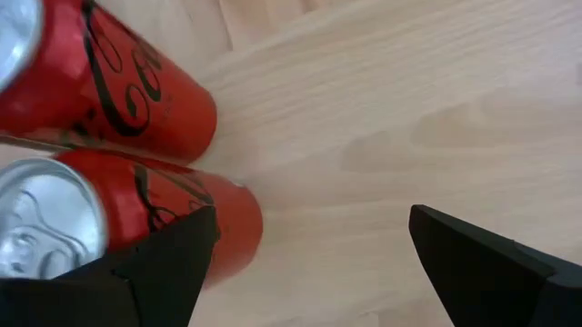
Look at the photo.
Which way should the wrist camera pan, right or left, to bring the red canned beverage located at (95, 94) to the middle of the image?

left

With y measured upward from the image's bottom edge, is the y of the red canned beverage located at (95, 94) greater than the y of the shelved can located at (89, 199)?

yes

Rejecting the object shown lower in the frame, which of the red canned beverage located at (95, 94) or the shelved can located at (89, 199) would be chosen?

the red canned beverage

Between saying the shelved can located at (89, 199) is on the photo's right and saying it is on the photo's left, which is accurate, the first or the second?

the second

Which side of the shelved can located at (89, 199) would you tap to send it toward the middle of the picture, left or right?

left

